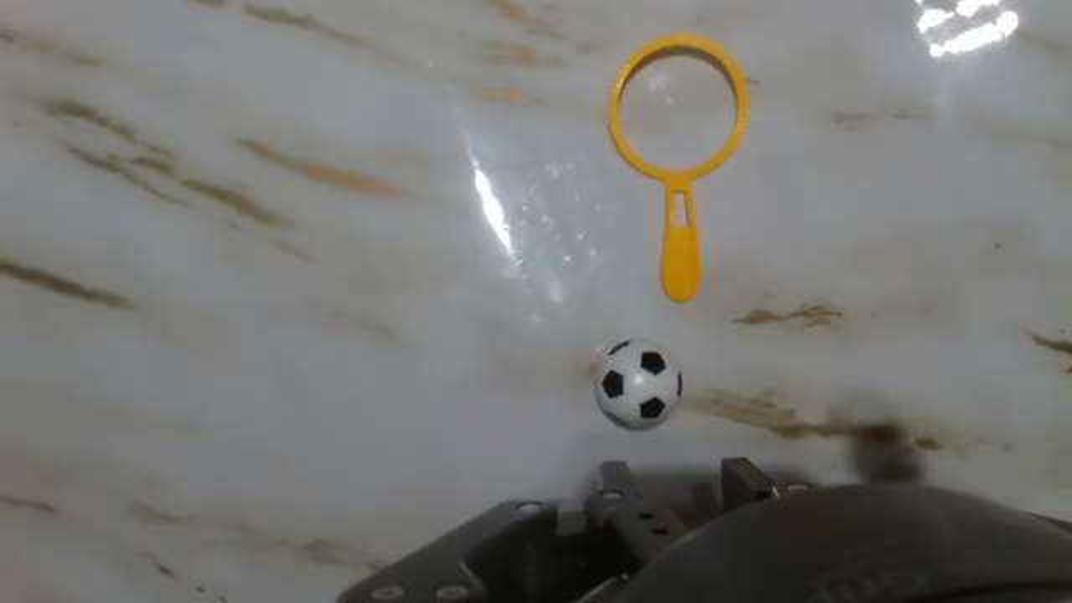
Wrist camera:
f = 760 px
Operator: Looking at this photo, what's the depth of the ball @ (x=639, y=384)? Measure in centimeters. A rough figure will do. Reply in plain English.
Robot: The ball @ (x=639, y=384) sits 29cm from the camera.
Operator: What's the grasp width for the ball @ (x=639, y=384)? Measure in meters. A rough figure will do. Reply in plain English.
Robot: The true width of the ball @ (x=639, y=384) is 0.04m.
